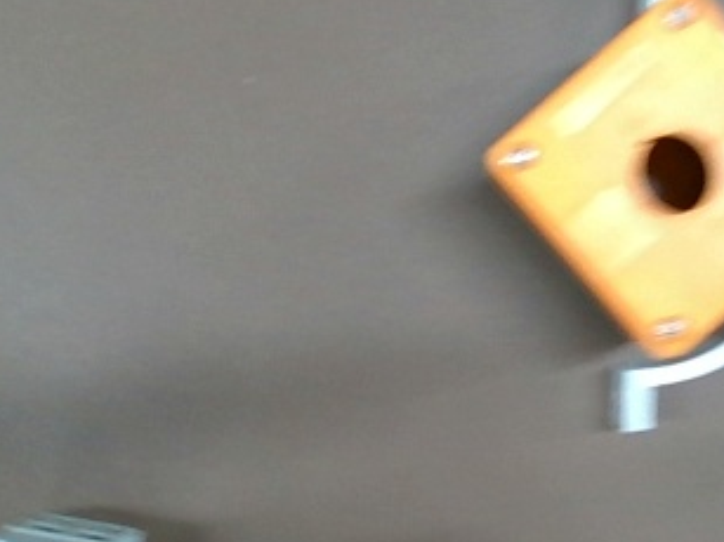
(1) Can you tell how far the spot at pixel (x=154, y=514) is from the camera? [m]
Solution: 0.334 meters.
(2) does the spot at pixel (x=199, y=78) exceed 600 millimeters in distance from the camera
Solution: No.
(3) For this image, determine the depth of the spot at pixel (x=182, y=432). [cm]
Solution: 33.3 centimeters.
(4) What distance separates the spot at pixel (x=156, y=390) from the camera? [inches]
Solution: 13.1 inches.
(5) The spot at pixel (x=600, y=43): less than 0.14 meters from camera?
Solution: No.
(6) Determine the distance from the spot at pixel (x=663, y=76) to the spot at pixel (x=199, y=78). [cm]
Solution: 16.3 centimeters.
